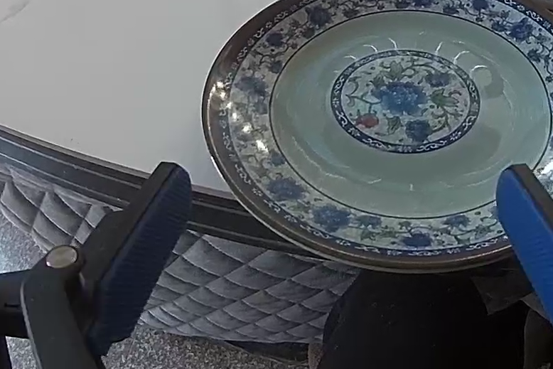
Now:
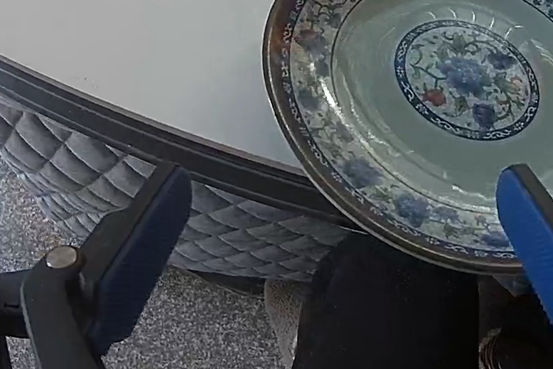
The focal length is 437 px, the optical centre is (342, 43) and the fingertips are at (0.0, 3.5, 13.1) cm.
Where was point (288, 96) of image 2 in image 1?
[223, 131]
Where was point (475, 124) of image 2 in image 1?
[408, 139]
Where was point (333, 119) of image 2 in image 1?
[266, 148]
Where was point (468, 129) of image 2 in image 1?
[400, 145]
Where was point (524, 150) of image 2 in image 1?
[459, 157]
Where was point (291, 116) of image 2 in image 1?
[222, 147]
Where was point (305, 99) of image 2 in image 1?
[240, 133]
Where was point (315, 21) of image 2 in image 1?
[257, 69]
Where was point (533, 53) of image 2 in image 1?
[475, 66]
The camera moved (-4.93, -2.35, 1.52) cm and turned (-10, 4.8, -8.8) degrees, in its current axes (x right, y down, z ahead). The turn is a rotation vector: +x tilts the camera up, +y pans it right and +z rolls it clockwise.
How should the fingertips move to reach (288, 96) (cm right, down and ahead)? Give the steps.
Match in image 1: (223, 131)
Lens distortion: small
Corrected for the turn = (223, 131) rotated by (10, -4.8, 8.8) degrees = (179, 33)
Parallax in x = 179 - 288 = -109 px
Pixels from centre = 179 - 342 = -163 px
Depth = (focal length * move right - pixels from centre * move ahead) / parallax = (437 * (-4.93) - (-163) * 1.52) / (-109) = (-2154.41 - (-247.76)) / (-109) = -1906.65 / (-109) = 17.5 cm
Right of the camera = (x - centre x) * depth / focal length = (288 - 342) * 17.5 / 437 = -2.2 cm
Down from the camera = (y - centre y) * depth / focal length = (96 - 43) * 17.5 / 437 = 2.1 cm
Offset = (right, down, depth) - fingertips = (-2.2, 2.1, 17.5) - (0.0, 3.5, 13.1) = (-2.2, -1.4, 4.4) cm
Between the fingers? no
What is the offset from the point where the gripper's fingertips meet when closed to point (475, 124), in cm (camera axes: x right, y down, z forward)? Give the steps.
Match in image 1: (408, 139)
Lens distortion: small
Corrected for the turn = (408, 139) rotated by (10, -4.8, 8.8) degrees = (361, 67)
Parallax in x = 361 - 475 = -114 px
Pixels from centre = 361 - 342 = 19 px
Depth = (focal length * move right - pixels from centre * move ahead) / parallax = (437 * (-4.93) - 19 * 1.52) / (-114) = (-2154.41 - 28.88) / (-114) = -2183.29 / (-114) = 19.2 cm
Right of the camera: about 6.1 cm
Down from the camera: about 3.7 cm
Offset = (right, down, depth) - fingertips = (6.1, 3.7, 19.2) - (0.0, 3.5, 13.1) = (6.1, 0.2, 6.1) cm
Between the fingers? no
